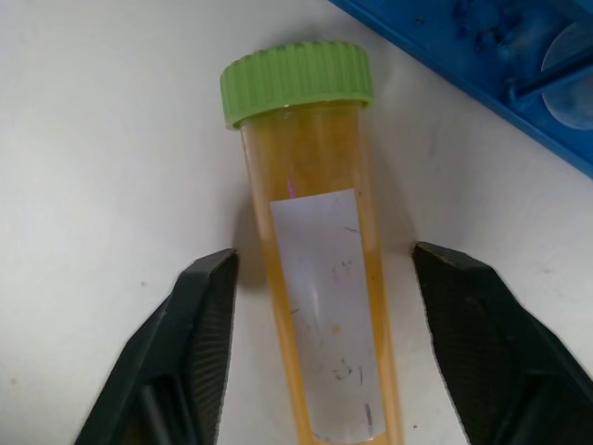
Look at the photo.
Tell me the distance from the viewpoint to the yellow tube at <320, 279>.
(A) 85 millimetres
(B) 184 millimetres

A

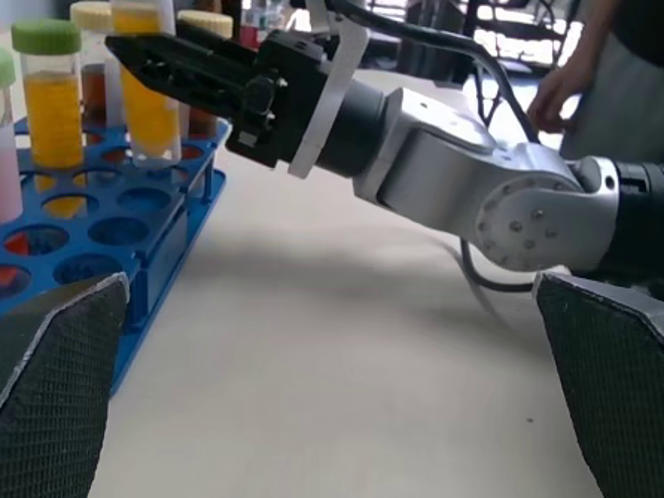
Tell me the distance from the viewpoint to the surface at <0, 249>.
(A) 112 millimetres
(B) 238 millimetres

B

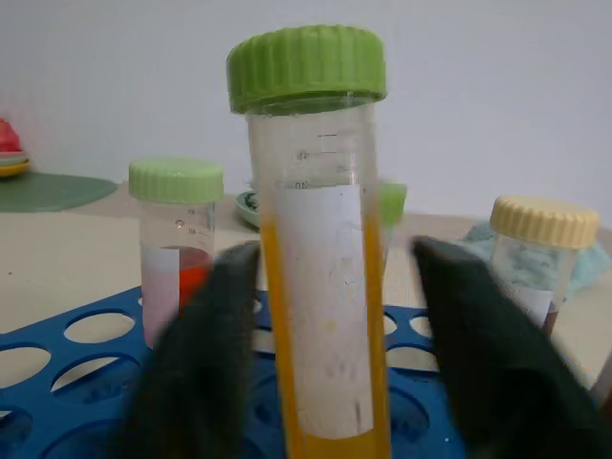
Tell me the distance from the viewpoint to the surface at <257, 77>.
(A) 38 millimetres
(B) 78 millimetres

B

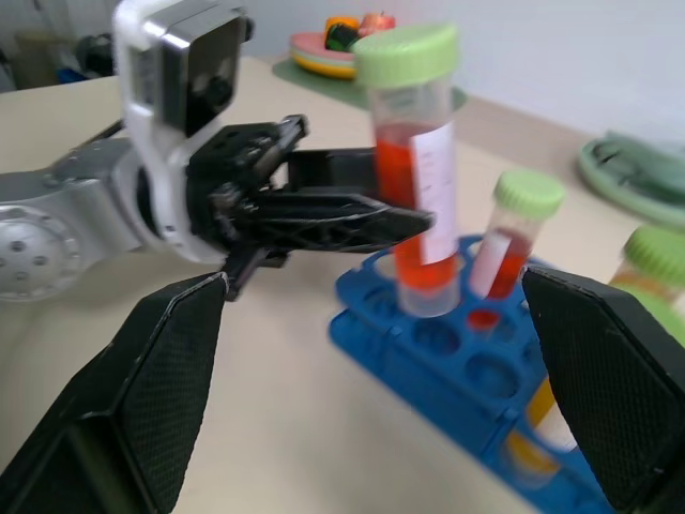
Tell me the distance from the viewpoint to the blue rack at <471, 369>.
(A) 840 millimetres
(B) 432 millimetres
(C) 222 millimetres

C

